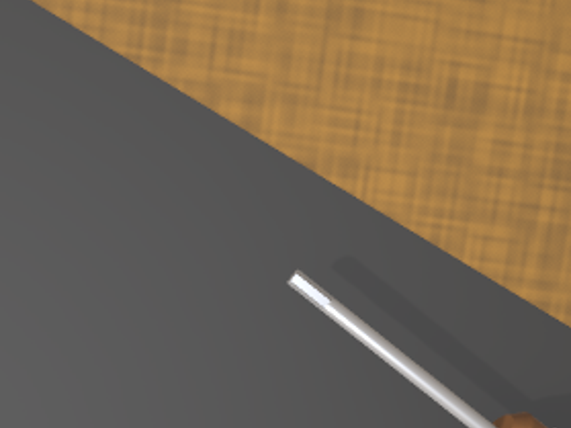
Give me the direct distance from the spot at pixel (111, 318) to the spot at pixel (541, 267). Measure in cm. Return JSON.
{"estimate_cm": 10.2}
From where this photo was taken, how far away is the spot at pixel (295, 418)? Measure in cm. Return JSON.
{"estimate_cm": 20.4}
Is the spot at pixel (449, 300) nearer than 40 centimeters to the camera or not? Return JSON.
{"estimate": true}
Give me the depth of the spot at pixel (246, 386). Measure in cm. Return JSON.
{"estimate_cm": 20.3}
